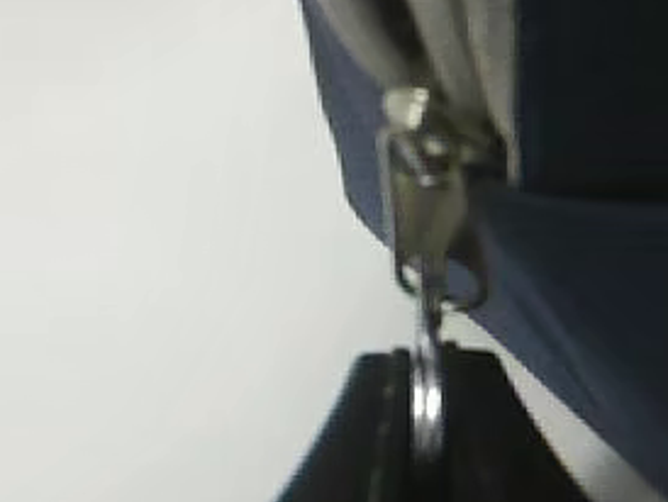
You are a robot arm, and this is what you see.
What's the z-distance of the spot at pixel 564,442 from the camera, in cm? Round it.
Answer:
19 centimetres
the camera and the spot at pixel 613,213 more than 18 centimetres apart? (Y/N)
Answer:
N
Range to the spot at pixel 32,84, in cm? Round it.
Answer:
27 centimetres
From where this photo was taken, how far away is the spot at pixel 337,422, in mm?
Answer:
103 millimetres
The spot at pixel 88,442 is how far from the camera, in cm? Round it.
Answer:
21 centimetres
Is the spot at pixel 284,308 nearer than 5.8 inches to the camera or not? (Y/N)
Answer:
N
